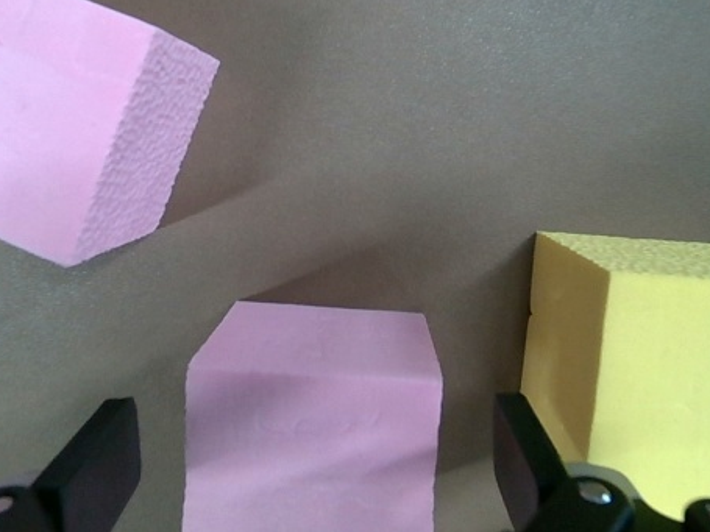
Say how far the tool tip is from the pink block at pixel x=312, y=401. ~0.025 meters
